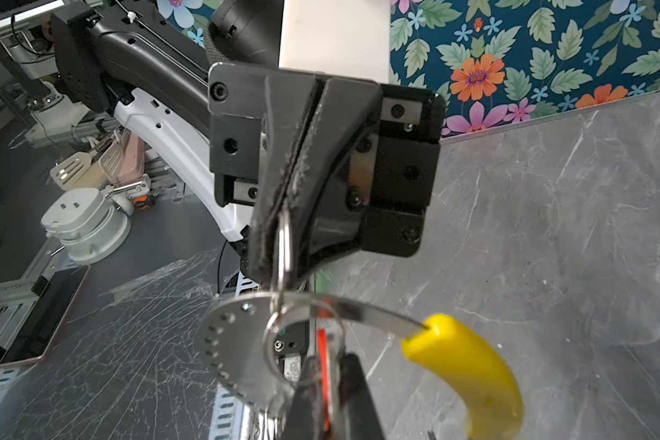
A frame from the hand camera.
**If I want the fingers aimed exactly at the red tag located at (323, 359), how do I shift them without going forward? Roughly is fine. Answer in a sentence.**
To point right at the red tag located at (323, 359), I need to shift 0 centimetres to the left and 1 centimetre up.

